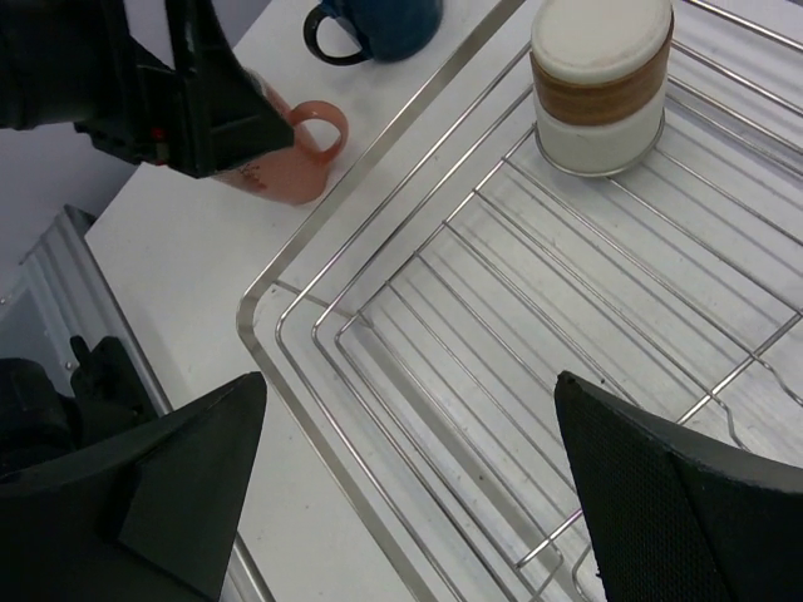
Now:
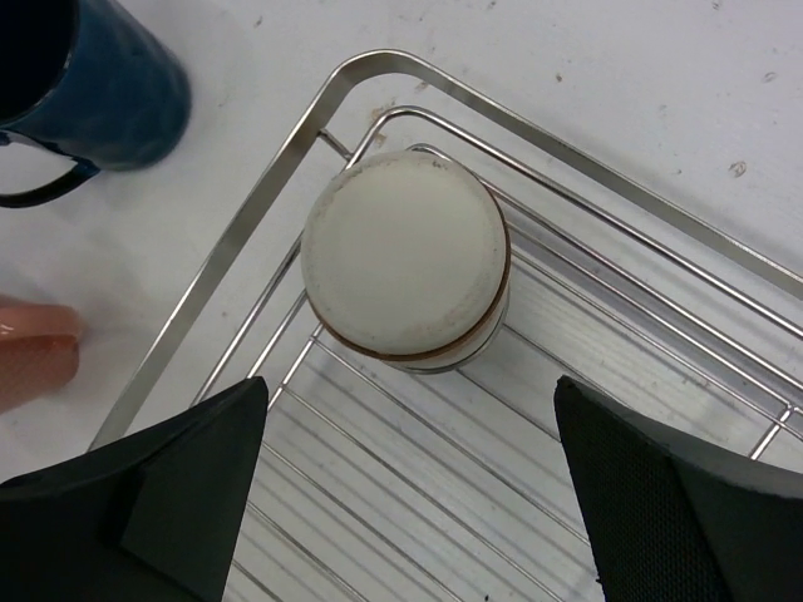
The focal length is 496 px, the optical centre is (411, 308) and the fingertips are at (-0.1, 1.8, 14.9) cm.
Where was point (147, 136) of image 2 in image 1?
[413, 28]
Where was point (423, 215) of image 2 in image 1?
out of view
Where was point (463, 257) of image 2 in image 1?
[640, 18]
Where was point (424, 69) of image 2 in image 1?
out of view
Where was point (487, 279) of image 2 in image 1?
[654, 31]
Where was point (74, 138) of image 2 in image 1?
[372, 14]
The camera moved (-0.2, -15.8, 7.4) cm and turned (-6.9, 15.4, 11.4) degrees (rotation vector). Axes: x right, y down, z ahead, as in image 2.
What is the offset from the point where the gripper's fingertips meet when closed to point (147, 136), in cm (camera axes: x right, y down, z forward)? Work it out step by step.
Match in image 1: (413, 28)
Lens distortion: small
Corrected for the turn = (413, 28) rotated by (6.9, -15.4, -11.4) degrees = (200, -55)
Shift in y = -55 - 136 = -191 px
Pixels from centre = -55 - 308 = -363 px
Depth = (focal length · move down - pixels from centre · move ahead) / shift = (496 · (-15.8) - (-363) · 7.4) / (-191) = (-7836.8 - (-2686.2)) / (-191) = -5150.6 / (-191) = 27.0 cm
Right of the camera ≈ -14.6 cm
Down from the camera ≈ -9.6 cm
From the fingertips = (right, down, depth) - fingertips = (-14.6, -9.6, 27.0) - (-0.1, 1.8, 14.9) = (-14.5, -11.4, 12.1) cm
Between the fingers? no
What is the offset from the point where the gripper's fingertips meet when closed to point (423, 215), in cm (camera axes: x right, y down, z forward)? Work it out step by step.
Match in image 1: out of view, so can't triangulate
Depth ≈ 15.1 cm
Right of the camera = (x - centre x) · depth / focal length = (423 - 411) · 15.1 / 496 = 0.4 cm
Down from the camera = (y - centre y) · depth / focal length = (215 - 308) · 15.1 / 496 = -2.8 cm
From the fingertips = (right, down, depth) - fingertips = (0.4, -2.8, 15.1) - (-0.1, 1.8, 14.9) = (0.5, -4.6, 0.2) cm
Between the fingers? no
